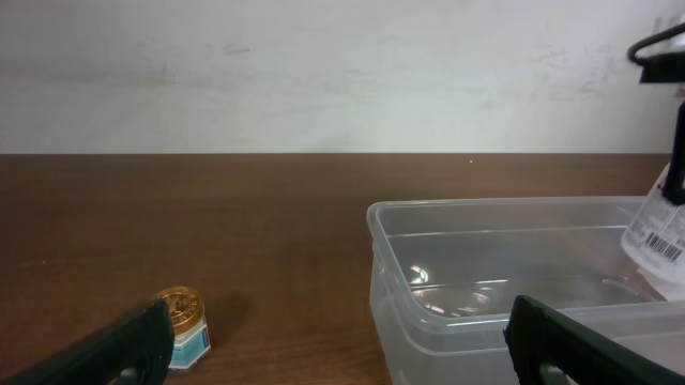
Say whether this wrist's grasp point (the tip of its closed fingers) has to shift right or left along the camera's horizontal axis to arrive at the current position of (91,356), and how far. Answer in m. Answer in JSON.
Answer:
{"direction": "left", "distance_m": 0.047}

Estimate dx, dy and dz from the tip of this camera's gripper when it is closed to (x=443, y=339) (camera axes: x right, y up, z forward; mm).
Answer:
(57, -49, 100)

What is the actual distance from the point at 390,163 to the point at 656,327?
444mm

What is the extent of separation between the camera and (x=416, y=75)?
60.1 cm

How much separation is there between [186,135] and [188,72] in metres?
0.10

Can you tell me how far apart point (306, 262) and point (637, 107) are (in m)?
0.79

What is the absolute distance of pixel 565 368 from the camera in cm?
7.2

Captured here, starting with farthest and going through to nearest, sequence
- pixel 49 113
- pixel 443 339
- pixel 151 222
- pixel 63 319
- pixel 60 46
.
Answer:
pixel 49 113
pixel 60 46
pixel 151 222
pixel 63 319
pixel 443 339

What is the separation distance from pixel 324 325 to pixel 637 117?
2.699ft

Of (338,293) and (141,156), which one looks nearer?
(338,293)

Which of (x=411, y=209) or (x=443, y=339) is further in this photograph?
(x=411, y=209)

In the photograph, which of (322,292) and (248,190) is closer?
(322,292)

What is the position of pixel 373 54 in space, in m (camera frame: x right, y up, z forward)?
(0.048, 0.229, 0.571)

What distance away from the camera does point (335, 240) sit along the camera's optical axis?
41.3cm

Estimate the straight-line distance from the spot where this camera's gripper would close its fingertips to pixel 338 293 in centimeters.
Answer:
25.1

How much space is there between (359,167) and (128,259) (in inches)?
14.23

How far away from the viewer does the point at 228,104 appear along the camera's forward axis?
1.854ft

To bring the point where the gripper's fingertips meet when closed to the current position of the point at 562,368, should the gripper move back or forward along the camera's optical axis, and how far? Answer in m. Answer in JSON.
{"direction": "back", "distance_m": 0.022}

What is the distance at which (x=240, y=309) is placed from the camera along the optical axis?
31.2 centimetres

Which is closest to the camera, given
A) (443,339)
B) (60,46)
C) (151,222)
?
(443,339)

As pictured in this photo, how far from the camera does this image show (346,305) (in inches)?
12.83

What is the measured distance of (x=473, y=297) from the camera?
0.34 meters

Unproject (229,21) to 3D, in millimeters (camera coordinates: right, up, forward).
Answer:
(-169, 254, 512)

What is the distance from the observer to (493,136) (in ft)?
2.26

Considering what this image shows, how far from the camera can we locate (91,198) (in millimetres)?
449

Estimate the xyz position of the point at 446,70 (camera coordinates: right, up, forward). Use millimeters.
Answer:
(181, 216, 607)

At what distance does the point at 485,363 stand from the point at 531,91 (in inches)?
23.63
